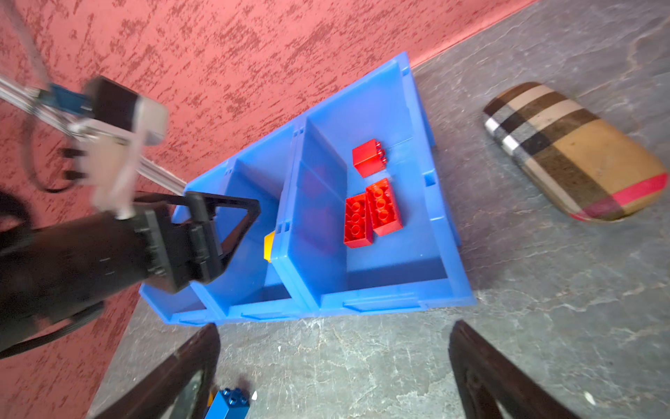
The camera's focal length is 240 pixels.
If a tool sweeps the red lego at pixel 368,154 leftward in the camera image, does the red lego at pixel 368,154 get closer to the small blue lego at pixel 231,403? yes
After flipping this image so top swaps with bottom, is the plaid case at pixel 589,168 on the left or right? right
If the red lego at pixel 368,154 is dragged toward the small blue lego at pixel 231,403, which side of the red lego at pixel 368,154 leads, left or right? left
